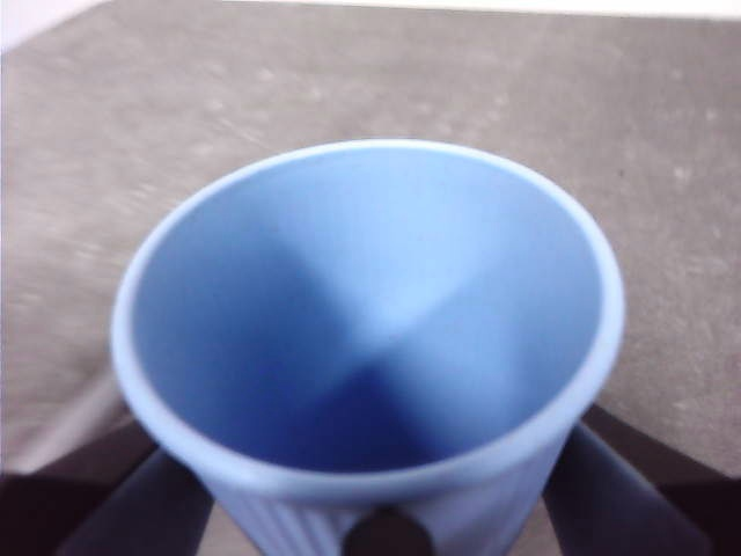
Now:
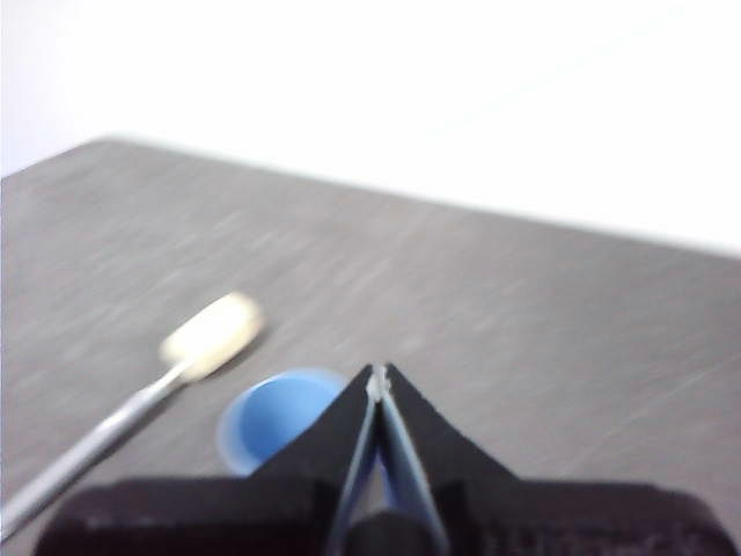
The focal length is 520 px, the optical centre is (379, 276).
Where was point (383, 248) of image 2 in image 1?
[491, 86]
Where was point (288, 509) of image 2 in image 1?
on the gripper
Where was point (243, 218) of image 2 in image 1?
[287, 70]
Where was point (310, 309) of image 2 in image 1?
hidden
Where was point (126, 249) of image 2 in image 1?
[139, 127]
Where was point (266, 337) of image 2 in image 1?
hidden
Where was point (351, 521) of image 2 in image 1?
on the gripper
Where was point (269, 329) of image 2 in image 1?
hidden
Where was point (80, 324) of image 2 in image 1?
[84, 231]
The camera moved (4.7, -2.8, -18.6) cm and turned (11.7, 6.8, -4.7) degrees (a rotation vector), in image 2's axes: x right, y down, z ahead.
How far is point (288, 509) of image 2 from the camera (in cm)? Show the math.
Same point in image 1: it moves with the camera, so can't triangulate
Depth by eye: about 5.4 cm
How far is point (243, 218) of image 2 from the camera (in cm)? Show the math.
Same point in image 1: (287, 70)
Lens distortion: small
Without the rotation = (287, 70) rotated by (-11.7, -6.8, 4.7) degrees = (242, 173)
Shift in y = 173 - 218 = -45 px
Pixels from centre = 173 - 276 = -103 px
Depth = (focal length * move down - pixels from centre * move ahead) / shift = (520 * (-2.8) - (-103) * (-18.6)) / (-45) = (-1456 - 1915.8) / (-45) = -3371.8 / (-45) = 74.9 cm
